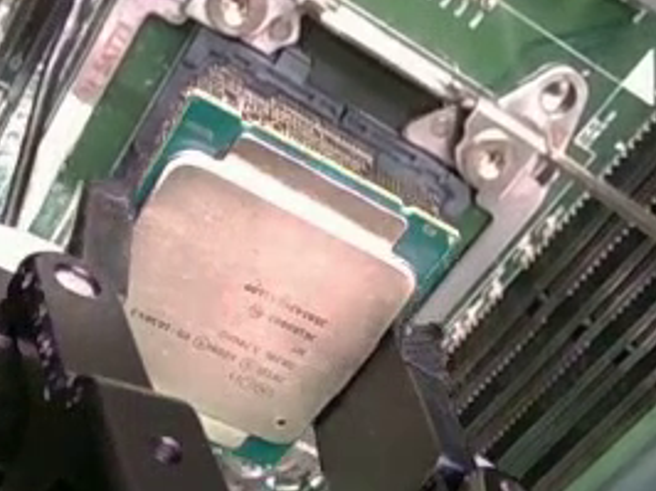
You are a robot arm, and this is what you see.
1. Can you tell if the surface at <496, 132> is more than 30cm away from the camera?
no
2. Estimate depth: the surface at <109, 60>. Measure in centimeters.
15
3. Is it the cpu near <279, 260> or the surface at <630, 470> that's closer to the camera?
cpu near <279, 260>
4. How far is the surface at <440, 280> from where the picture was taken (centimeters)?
17
